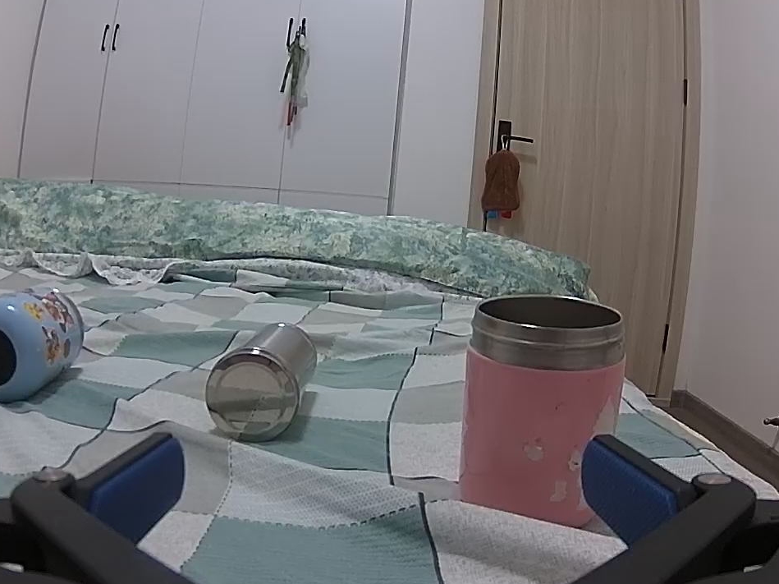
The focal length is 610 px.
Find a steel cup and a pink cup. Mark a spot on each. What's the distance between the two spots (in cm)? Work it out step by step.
Steel cup: at (261, 380), depth ~ 39.4 cm
Pink cup: at (540, 413), depth ~ 27.2 cm
Offset in the image plane ~ 15.3 cm
Depth offset = 39.4 - 27.2 = 12.2 cm
Total distance = sqrt(offset in the image plane**2 + depth offset**2) = sqrt(15.3**2 + 12.2**2) = 19.6 cm
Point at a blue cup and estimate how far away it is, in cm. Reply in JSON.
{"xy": [20, 345], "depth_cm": 39.0}
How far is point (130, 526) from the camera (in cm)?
11.1
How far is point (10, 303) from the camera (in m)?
0.402
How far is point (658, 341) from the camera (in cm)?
232.5
